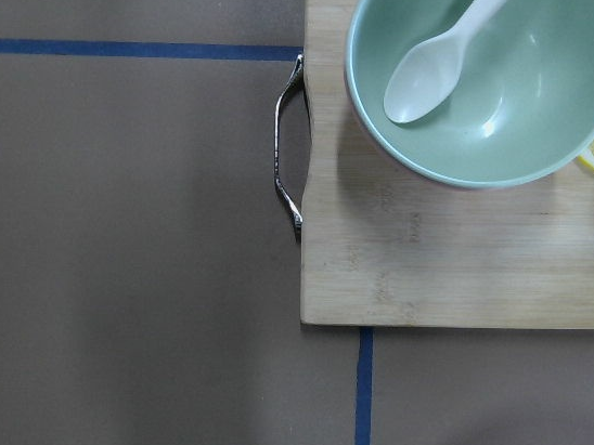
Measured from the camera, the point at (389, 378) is 33 centimetres away.
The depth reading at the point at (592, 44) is 26 centimetres.
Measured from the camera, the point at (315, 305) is 32 centimetres away.
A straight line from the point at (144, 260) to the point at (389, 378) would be 18 centimetres long.
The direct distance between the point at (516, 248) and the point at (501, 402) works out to 10 centimetres.
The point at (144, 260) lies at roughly 33 centimetres from the camera.
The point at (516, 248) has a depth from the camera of 32 centimetres.
